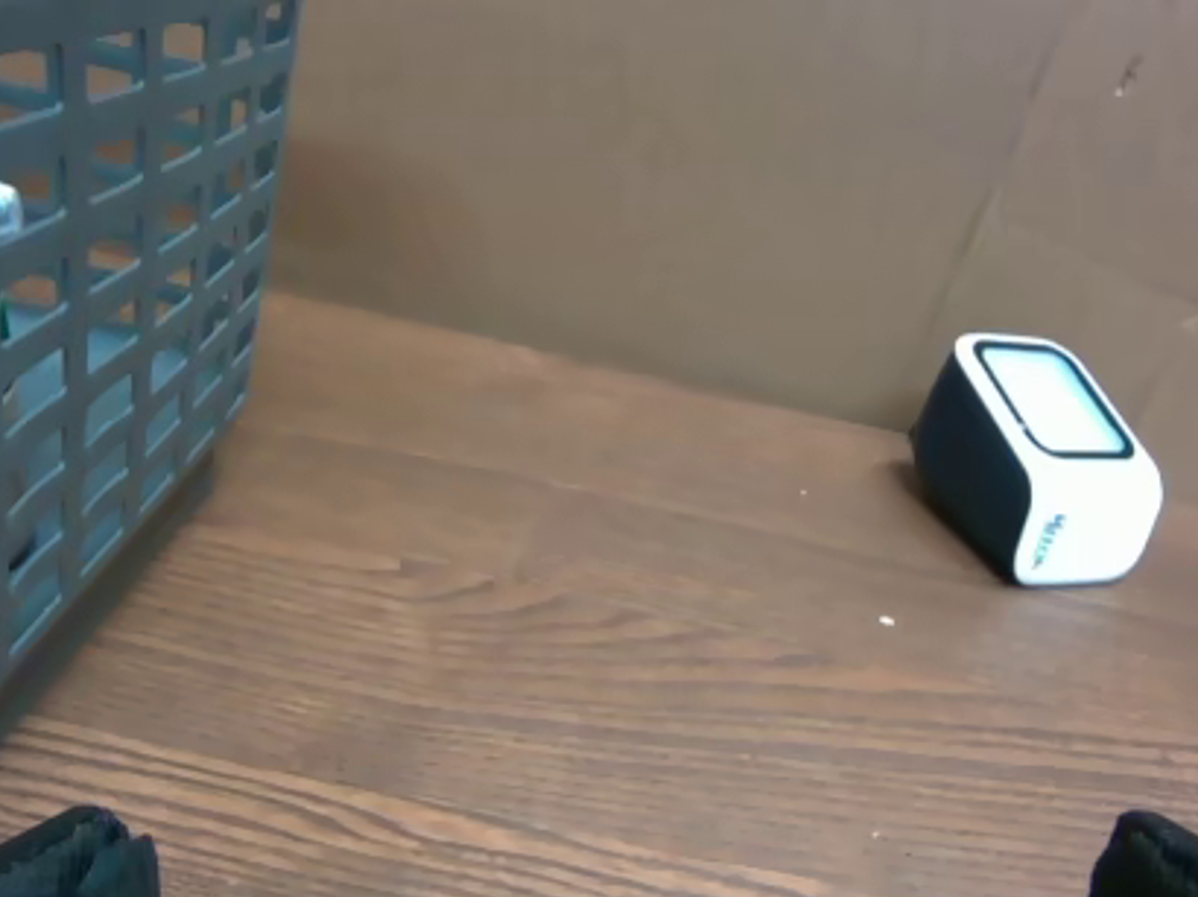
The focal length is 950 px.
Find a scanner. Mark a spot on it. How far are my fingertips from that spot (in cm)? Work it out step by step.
Where the fingertips would meet: at (580, 864), depth ≈ 9.5 cm
Scanner: at (1041, 463), depth ≈ 45.9 cm
Forward = object depth − fingertip depth = 45.9 − 9.5 = 36.4 cm
Right of the fingertips ≈ 22.0 cm
Down from the fingertips ≈ -6.5 cm
Distance = √(forward² + right² + down²) = √(36.4² + 22.0² + (-6.5)²) = 43.0 cm
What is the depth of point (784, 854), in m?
0.307
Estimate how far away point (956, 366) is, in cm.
49.9
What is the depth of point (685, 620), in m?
0.401
